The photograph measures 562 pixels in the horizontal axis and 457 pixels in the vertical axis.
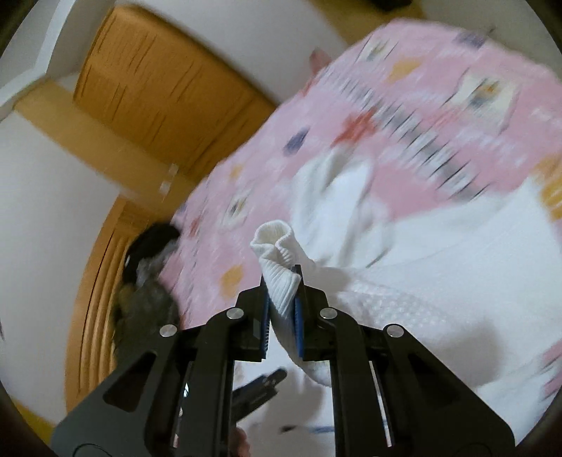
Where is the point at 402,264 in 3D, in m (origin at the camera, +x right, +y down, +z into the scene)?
(0.188, 0.070, 0.299)

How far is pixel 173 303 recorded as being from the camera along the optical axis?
85.1cm

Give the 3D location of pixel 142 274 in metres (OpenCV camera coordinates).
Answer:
(-0.728, 0.283, 0.929)

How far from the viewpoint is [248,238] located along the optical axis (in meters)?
0.689

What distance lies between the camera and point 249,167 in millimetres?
942

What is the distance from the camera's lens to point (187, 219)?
1.287 metres

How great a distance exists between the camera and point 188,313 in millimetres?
754

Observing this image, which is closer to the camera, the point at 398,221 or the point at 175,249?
the point at 398,221

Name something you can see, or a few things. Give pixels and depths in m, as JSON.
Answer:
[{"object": "garment", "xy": [439, 264], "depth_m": 0.254}]

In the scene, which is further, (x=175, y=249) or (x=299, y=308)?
(x=175, y=249)

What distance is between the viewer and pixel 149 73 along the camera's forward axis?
1.154m

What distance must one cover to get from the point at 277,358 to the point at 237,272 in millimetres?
317

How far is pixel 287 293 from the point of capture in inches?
3.91

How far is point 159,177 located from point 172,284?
1.184m

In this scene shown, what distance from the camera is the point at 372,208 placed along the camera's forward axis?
0.398 m

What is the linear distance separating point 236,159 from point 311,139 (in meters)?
0.552

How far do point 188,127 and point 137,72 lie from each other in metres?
0.700

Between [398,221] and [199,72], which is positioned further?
[199,72]
